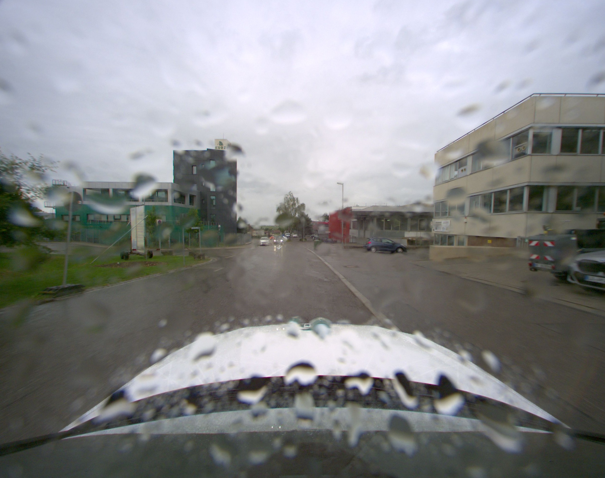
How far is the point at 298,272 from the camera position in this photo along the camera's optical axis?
32.8 ft

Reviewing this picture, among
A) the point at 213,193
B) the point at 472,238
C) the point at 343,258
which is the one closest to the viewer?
the point at 343,258

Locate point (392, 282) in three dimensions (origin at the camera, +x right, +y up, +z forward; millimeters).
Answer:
(2731, -1404, 7179)

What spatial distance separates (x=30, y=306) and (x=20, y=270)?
10943 mm

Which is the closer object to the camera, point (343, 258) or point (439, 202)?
point (343, 258)

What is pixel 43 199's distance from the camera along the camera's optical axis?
7.19 m

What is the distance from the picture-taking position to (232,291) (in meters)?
6.58

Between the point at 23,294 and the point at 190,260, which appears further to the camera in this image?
the point at 190,260

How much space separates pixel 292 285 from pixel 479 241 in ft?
54.5

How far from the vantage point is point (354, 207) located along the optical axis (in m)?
54.1

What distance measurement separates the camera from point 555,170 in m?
12.9

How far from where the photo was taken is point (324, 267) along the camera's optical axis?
11.2 m

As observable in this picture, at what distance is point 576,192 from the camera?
515 inches

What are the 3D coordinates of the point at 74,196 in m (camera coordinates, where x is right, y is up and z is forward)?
(-6.86, 1.21, 6.68)

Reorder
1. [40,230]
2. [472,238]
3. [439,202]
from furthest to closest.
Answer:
[439,202] > [472,238] > [40,230]

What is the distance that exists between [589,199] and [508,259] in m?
10.1

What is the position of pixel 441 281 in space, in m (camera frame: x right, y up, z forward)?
(4.22, -1.37, 7.09)

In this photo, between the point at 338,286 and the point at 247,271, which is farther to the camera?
the point at 247,271

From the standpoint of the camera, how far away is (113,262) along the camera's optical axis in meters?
15.3

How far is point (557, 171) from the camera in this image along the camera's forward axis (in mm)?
12941

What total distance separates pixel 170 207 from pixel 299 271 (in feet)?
134

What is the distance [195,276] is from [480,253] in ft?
50.4

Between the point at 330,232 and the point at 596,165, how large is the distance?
58.4 m
